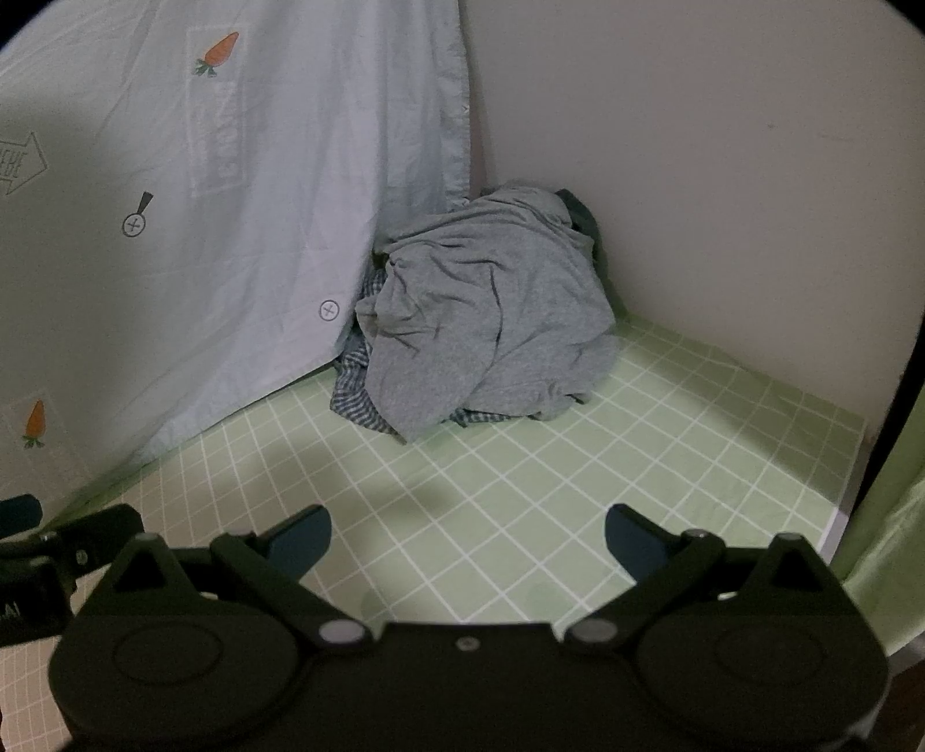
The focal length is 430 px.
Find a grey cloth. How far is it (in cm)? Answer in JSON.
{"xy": [492, 314], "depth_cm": 44.8}
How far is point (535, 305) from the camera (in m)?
0.476
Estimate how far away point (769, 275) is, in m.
0.383
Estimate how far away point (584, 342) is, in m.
0.498
